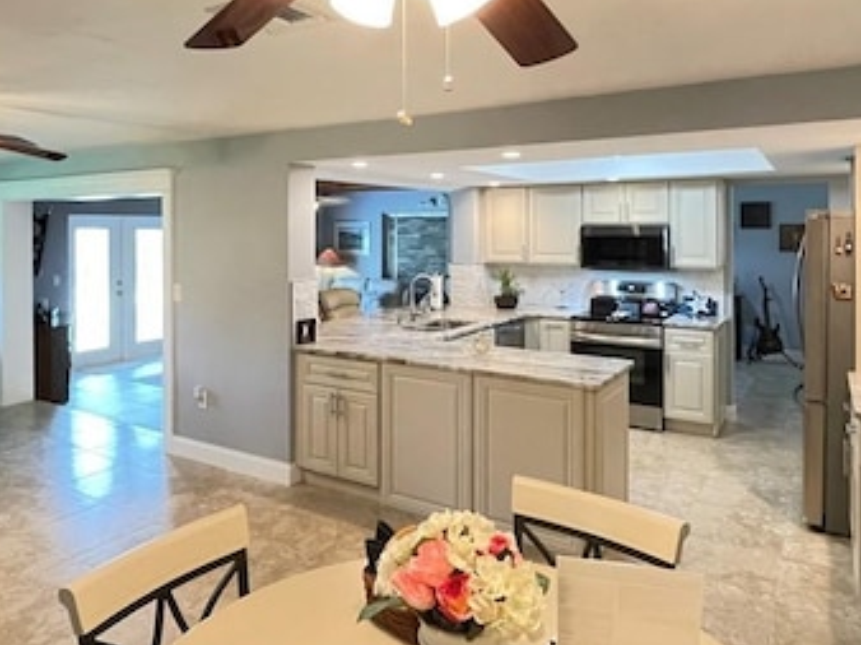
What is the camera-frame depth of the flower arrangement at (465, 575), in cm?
113.5
